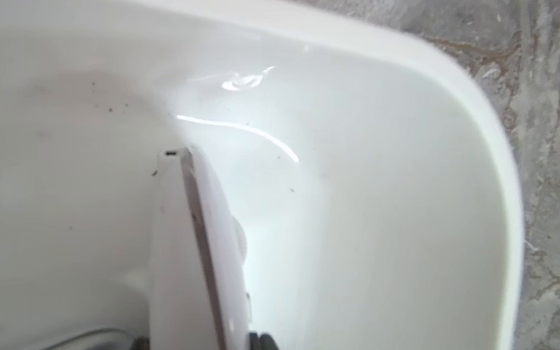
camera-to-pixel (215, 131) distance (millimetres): 119
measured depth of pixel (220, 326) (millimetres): 68
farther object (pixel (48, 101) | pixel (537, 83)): pixel (537, 83)
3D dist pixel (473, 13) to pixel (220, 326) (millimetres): 176
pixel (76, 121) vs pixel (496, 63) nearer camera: pixel (76, 121)
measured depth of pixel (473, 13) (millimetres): 180
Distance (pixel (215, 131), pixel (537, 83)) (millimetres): 181
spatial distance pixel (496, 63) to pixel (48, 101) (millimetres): 198
